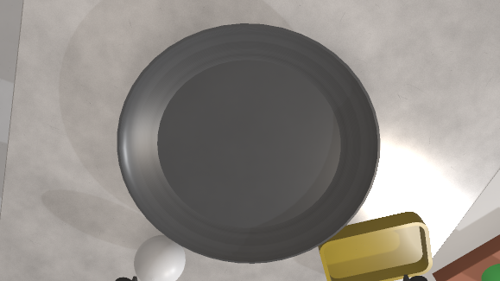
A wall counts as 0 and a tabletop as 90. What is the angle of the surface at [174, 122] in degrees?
About 90 deg

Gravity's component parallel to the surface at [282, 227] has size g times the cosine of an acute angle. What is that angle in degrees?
About 64 deg

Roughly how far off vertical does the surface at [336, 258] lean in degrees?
About 90 deg

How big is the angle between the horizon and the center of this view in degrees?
About 67 deg

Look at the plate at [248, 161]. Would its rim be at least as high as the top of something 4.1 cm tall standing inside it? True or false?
False

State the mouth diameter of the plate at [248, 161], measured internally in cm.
About 25.4 cm

